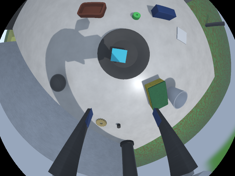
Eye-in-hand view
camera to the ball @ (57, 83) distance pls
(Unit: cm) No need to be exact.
approximately 21 cm
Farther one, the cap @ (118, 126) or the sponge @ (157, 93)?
the cap
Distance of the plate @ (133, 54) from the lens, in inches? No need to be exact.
approximately 9 in
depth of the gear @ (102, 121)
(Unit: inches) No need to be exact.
approximately 13 in
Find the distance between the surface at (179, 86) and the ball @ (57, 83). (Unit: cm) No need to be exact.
approximately 48 cm
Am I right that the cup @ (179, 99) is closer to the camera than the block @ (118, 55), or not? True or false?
false
